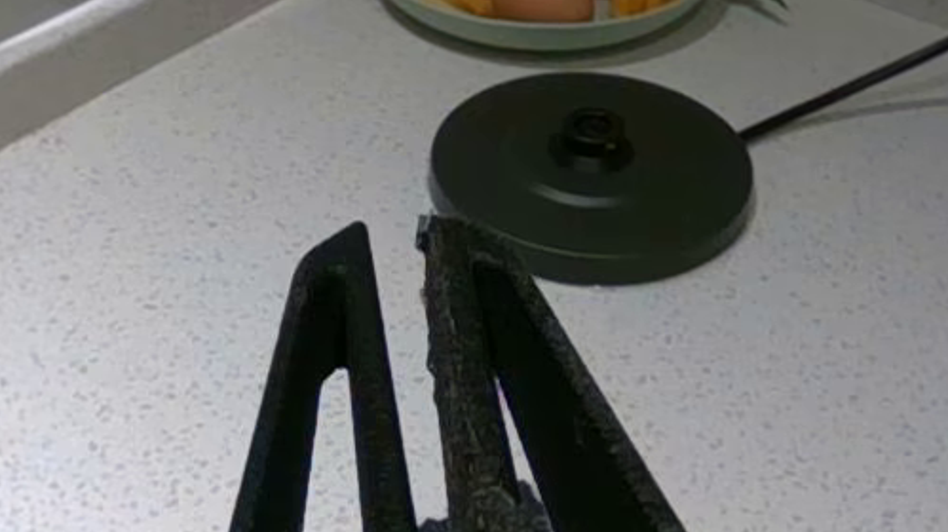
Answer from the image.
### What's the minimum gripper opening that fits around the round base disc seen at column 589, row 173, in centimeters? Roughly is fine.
14 centimeters

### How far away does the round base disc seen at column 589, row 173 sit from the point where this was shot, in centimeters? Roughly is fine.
53 centimeters

